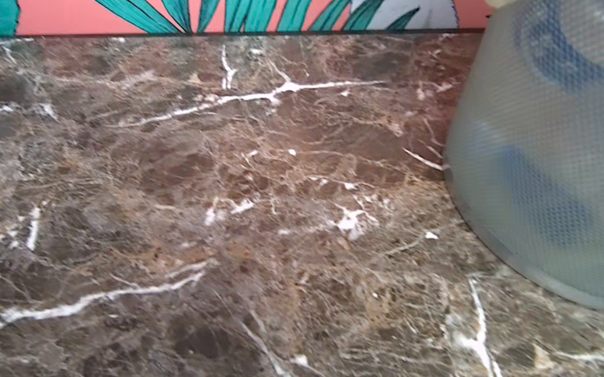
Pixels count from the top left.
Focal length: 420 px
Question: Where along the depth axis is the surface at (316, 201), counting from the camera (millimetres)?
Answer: around 368 millimetres

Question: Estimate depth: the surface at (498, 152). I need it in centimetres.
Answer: around 31.0 centimetres

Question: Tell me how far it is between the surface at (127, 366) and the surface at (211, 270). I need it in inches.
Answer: around 3.3 inches

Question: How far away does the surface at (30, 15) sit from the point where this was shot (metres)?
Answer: around 0.479 metres

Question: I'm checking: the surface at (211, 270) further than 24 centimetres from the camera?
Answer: yes

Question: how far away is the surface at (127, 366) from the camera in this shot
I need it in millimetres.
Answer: around 282 millimetres

